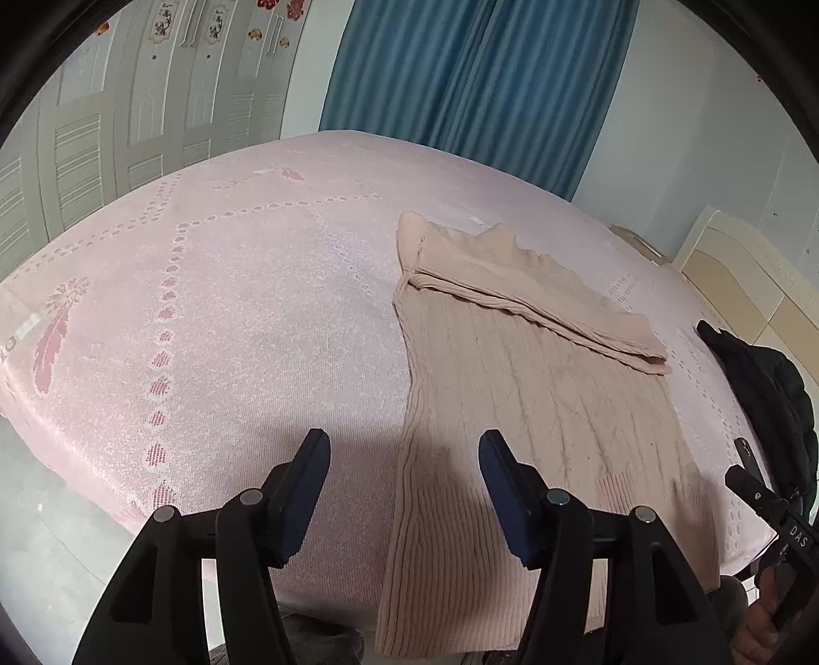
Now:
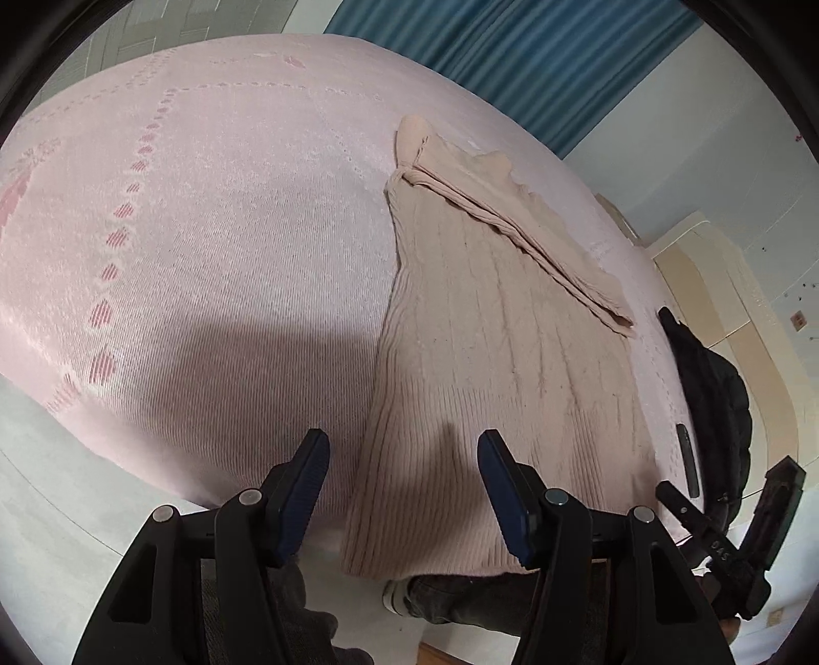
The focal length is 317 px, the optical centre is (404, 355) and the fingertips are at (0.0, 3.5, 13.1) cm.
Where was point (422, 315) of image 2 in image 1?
[435, 428]
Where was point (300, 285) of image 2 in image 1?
[321, 420]
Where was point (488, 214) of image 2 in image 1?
[496, 299]
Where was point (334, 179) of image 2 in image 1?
[343, 303]
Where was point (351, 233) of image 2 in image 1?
[364, 357]
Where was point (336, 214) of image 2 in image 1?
[348, 341]
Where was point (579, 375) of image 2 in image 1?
[608, 439]
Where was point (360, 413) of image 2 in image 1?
[384, 523]
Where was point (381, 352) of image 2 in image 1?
[399, 469]
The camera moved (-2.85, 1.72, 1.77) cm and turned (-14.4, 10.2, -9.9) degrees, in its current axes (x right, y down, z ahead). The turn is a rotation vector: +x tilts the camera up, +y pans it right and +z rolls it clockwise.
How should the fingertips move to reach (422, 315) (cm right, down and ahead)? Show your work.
In image 1: (435, 428)
Lens distortion: small
With the camera's turn undone = (435, 428) rotated by (14.4, -10.2, 9.9) degrees = (372, 347)
Parallax in x = 372 - 422 = -50 px
Pixels from centre = 372 - 404 = -32 px
Depth = (focal length * move right - pixels from centre * move ahead) / parallax = (317 * (-2.85) - (-32) * 1.77) / (-50) = (-903.45 - (-56.64)) / (-50) = -846.81 / (-50) = 16.9 cm
Right of the camera = (x - centre x) * depth / focal length = (422 - 404) * 16.9 / 317 = 1.0 cm
Down from the camera = (y - centre y) * depth / focal length = (315 - 355) * 16.9 / 317 = -2.1 cm
Offset = (right, down, depth) - fingertips = (1.0, -2.1, 16.9) - (0.0, 3.5, 13.1) = (1.0, -5.6, 3.8) cm
Between the fingers? no
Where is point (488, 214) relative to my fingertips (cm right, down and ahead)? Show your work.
In image 1: (496, 299)
Lens distortion: too large to triangulate
Depth by eye ≈ 27.5 cm
Right of the camera ≈ 8.0 cm
Down from the camera ≈ -13.6 cm
Offset = (right, down, depth) - fingertips = (8.0, -13.6, 27.5) - (0.0, 3.5, 13.1) = (8.0, -17.1, 14.4) cm
Between the fingers? no
